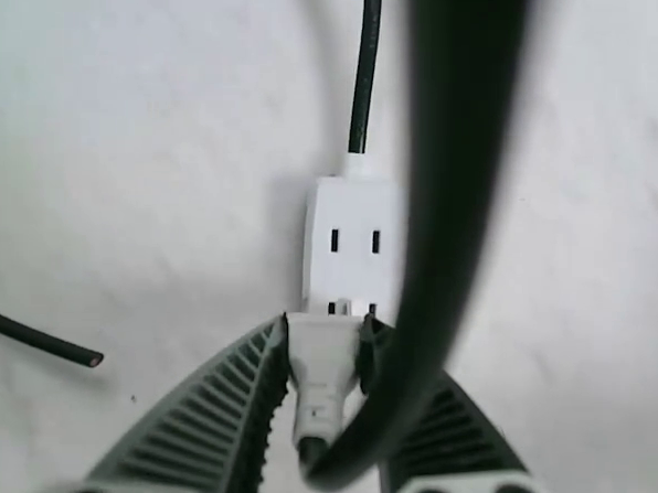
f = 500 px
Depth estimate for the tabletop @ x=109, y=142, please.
about 0.148 m
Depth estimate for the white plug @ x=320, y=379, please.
about 0.114 m
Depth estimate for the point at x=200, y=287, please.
about 0.161 m
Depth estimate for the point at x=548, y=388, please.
about 0.168 m
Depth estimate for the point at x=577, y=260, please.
about 0.156 m
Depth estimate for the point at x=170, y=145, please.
about 0.149 m
